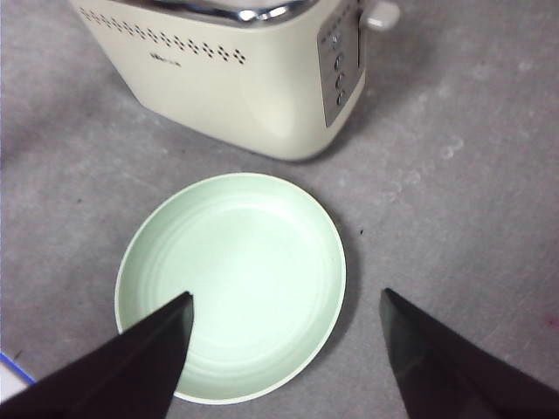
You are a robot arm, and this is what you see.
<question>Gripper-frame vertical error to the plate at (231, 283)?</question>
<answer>Down by 11.8 centimetres</answer>
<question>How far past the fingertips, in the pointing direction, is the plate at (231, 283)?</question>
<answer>20.0 centimetres</answer>
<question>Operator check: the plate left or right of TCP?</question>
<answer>Left</answer>
